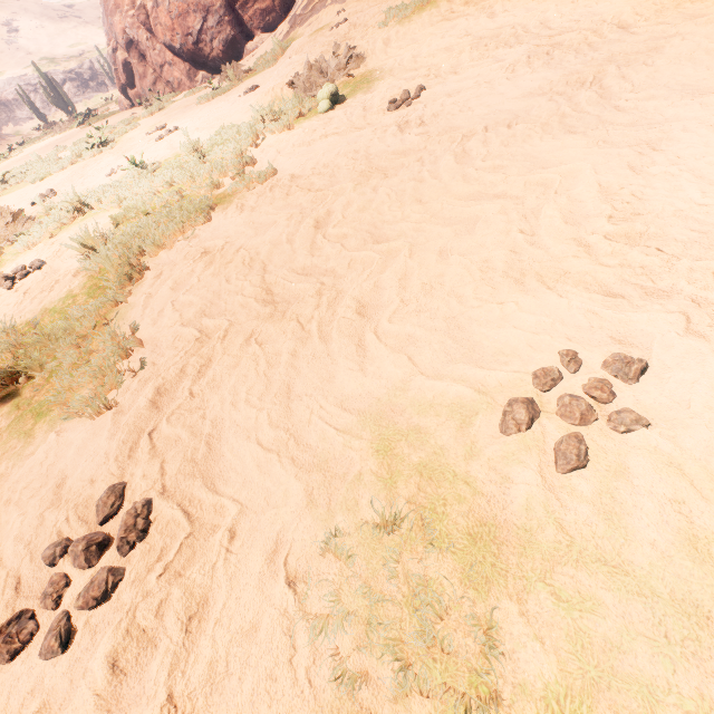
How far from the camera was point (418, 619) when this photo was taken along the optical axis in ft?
3.52

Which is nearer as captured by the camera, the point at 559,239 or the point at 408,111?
the point at 559,239

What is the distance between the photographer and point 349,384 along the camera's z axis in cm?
185

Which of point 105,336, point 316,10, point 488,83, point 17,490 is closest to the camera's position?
point 17,490

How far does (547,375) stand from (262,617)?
57.0 inches

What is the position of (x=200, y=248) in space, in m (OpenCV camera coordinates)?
(-1.57, -1.09, 3.58)

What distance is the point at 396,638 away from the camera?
1.08 meters

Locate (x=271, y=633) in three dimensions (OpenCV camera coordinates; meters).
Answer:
(-0.29, 0.93, 1.21)

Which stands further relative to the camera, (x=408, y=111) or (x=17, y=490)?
(x=408, y=111)

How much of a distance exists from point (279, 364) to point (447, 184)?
6.98ft

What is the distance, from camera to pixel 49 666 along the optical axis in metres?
1.35

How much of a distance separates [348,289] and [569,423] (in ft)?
5.07

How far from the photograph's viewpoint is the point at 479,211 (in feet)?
8.45

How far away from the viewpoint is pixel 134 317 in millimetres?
3072

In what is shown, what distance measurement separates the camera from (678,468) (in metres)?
1.18

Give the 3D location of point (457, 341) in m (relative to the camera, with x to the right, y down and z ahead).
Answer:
(0.52, -0.08, 1.85)

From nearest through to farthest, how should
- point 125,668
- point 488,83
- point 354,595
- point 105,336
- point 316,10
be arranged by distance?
point 354,595, point 125,668, point 105,336, point 488,83, point 316,10

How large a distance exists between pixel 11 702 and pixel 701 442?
2.63m

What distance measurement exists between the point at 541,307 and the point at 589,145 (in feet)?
6.01

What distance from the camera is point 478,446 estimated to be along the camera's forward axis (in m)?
1.44

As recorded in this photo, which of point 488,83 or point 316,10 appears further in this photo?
point 316,10

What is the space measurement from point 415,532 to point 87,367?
2.58m

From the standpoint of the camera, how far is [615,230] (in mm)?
2031
